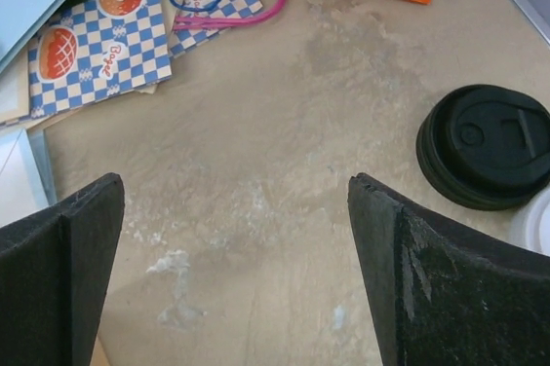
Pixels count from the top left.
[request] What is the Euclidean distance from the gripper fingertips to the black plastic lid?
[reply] 21.5 cm.
